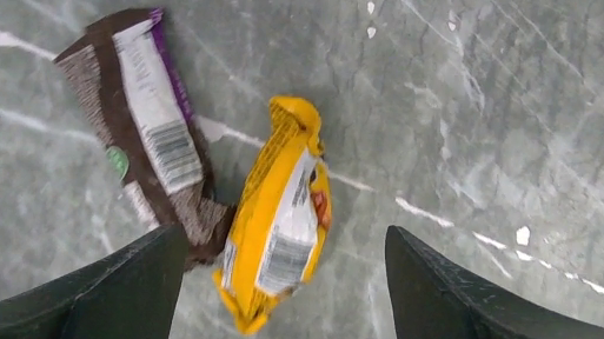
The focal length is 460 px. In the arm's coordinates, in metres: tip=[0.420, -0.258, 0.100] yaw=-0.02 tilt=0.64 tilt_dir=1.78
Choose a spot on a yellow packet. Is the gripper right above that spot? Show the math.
Yellow packet: at (281, 225)
Where the gripper would land: (333, 184)
Offset right in the image ≈ -0.020 m
Offset up in the image ≈ -0.012 m
Image right, in the arm's axes = (cos(yaw), sin(yaw)) = (cos(-0.02), sin(-0.02)) = (1.000, -0.020)
Image up, in the arm's axes = (-sin(yaw), cos(yaw)) = (0.020, 1.000)
Move = offset right × image right + offset up × image up = -0.020 × (1.000, -0.020) + (-0.012) × (0.020, 1.000) = (-0.020, -0.012) m
Target = tip + move = (0.420, -0.258) + (-0.020, -0.012) = (0.400, -0.270) m
Distance to move = √((-0.020)² + (-0.012)²) = 0.023 m
Lined up (within 0.02 m)? 0.023 ≥ 0.02, so no
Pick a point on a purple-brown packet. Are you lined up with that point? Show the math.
Purple-brown packet: at (124, 79)
Where the gripper would land: (333, 184)
Offset right in the image ≈ -0.098 m
Offset up in the image ≈ 0.049 m
Image right, in the arm's axes = (cos(yaw), sin(yaw)) = (cos(-0.02), sin(-0.02)) = (1.000, -0.020)
Image up, in the arm's axes = (-sin(yaw), cos(yaw)) = (0.020, 1.000)
Move = offset right × image right + offset up × image up = -0.098 × (1.000, -0.020) + 0.049 × (0.020, 1.000) = (-0.097, 0.051) m
Target = tip + move = (0.420, -0.258) + (-0.097, 0.051) = (0.323, -0.207) m
Distance to move = √((-0.097)² + 0.051²) = 0.110 m
Lined up (within 0.02 m)? 0.110 ≥ 0.02, so no
